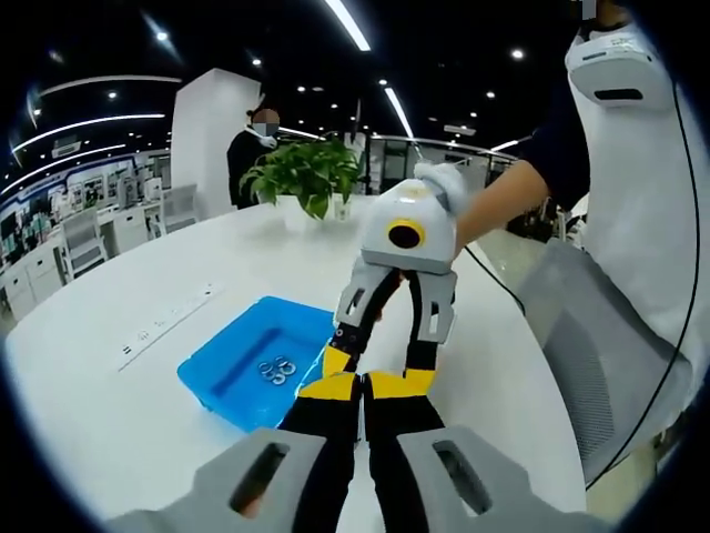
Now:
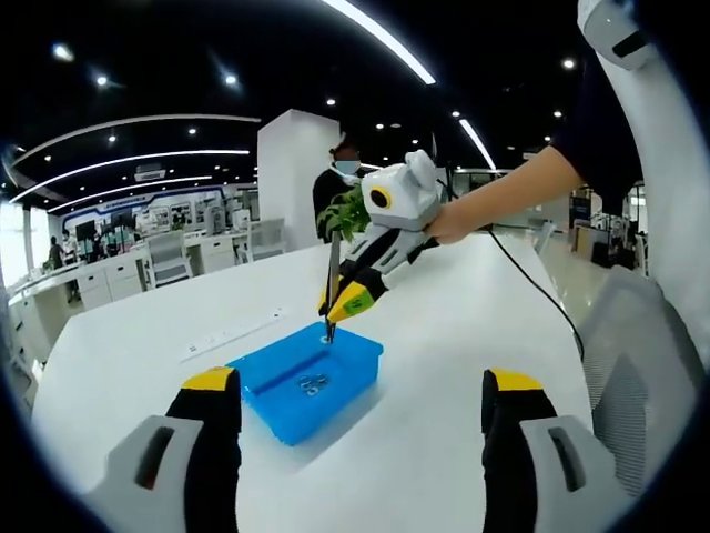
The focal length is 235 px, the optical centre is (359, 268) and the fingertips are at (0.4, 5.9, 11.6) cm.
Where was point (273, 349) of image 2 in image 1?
[223, 336]
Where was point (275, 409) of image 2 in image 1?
[242, 407]
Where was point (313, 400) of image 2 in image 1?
[282, 389]
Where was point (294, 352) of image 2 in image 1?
[245, 336]
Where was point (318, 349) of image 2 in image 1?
[267, 327]
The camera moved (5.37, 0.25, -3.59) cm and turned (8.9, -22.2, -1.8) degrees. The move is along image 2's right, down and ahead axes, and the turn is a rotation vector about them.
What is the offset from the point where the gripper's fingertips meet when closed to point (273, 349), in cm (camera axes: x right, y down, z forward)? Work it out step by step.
In image 1: (223, 336)
Lens distortion: too large to triangulate
Depth by eye ≈ 28.5 cm
Right of the camera ≈ -11.5 cm
Down from the camera ≈ 10.8 cm
Offset = (right, down, depth) − fingertips = (-11.5, 10.8, 28.5) − (0.4, 5.9, 11.6) = (-11.9, 4.9, 16.9) cm
Would closing now pinch that exact spot? no
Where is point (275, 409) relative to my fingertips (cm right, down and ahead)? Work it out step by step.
In image 1: (242, 407)
Lens distortion: too large to triangulate
Depth by eye ≈ 22.8 cm
Right of the camera ≈ -9.9 cm
Down from the camera ≈ 16.6 cm
Offset = (right, down, depth) − fingertips = (-9.9, 16.6, 22.8) − (0.4, 5.9, 11.6) = (-10.3, 10.7, 11.2) cm
Would closing now pinch that exact spot? no
